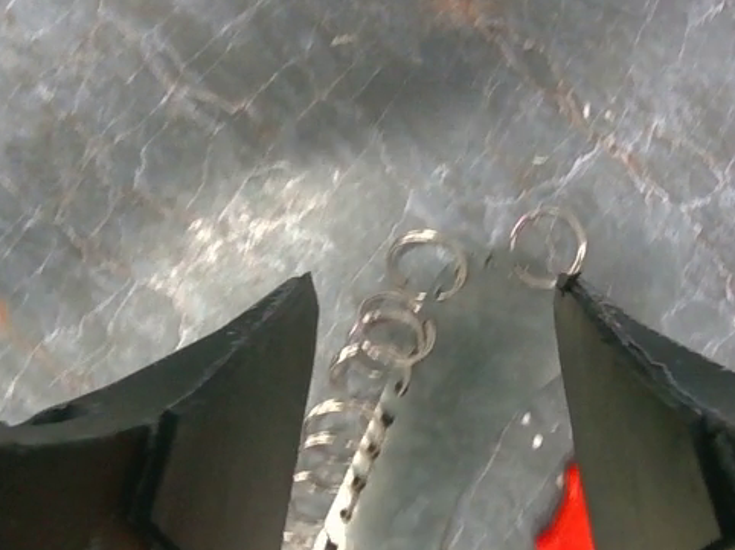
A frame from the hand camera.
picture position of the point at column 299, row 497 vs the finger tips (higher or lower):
lower
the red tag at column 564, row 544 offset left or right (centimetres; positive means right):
4
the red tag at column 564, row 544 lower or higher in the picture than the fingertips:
lower
